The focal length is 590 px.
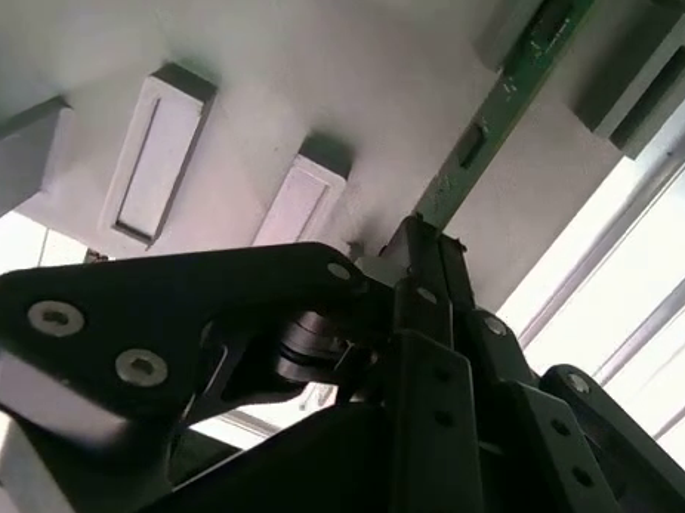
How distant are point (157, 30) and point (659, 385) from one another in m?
0.225

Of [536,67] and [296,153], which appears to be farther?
[296,153]

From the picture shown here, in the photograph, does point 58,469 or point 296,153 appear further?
point 296,153

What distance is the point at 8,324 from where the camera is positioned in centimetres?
7.2

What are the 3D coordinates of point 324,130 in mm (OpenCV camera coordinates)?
(-5, -39, 186)

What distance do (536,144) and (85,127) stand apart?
0.143 m

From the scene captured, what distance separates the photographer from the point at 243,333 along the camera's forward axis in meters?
0.101

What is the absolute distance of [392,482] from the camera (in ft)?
0.224

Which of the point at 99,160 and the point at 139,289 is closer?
the point at 139,289

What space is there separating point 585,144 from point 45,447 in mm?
166

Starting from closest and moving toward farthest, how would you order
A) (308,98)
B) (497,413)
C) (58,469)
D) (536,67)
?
(58,469), (497,413), (536,67), (308,98)

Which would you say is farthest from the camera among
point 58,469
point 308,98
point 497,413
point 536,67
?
point 308,98

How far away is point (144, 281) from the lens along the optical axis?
90mm

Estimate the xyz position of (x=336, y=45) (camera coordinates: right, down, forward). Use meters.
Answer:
(-0.001, -0.061, 0.174)

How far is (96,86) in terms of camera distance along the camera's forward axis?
188mm

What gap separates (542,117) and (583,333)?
9.1cm

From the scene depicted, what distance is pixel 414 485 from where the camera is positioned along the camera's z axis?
0.068 m

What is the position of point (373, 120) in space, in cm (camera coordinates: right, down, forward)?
(1.0, -4.2, 18.3)

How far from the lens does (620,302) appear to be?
0.701 feet

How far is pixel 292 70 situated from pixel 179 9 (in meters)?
0.035

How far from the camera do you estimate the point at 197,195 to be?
0.661 feet

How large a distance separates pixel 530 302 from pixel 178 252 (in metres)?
0.131

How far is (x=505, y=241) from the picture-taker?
199 mm
